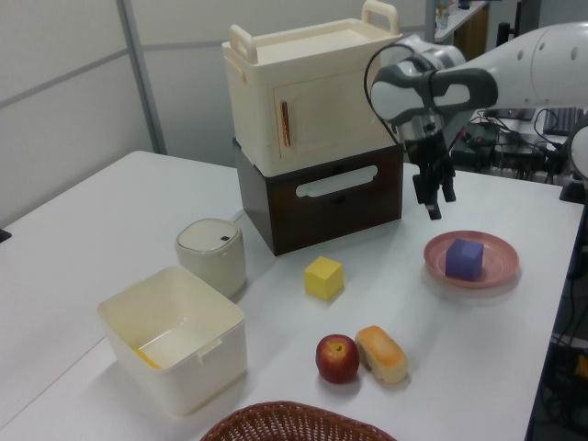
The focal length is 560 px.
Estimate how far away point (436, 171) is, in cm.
110.2
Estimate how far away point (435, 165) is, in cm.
111.1
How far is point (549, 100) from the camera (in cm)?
74.3
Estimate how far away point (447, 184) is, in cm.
117.0
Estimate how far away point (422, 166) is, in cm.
109.4
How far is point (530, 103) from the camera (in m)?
0.776
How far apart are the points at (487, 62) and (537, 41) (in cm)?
7.0
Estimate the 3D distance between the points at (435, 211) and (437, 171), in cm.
8.0
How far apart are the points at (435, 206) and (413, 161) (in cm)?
9.8
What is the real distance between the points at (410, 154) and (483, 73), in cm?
33.3
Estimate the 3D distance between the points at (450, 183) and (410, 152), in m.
0.130
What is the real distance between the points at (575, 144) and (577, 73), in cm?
9.8
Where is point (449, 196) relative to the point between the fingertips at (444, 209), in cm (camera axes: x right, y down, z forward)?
1.9, -2.9, 2.8
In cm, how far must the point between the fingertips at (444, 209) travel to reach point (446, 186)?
5.5
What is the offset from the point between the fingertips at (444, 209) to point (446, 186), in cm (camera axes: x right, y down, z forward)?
1.0, -4.9, 2.4
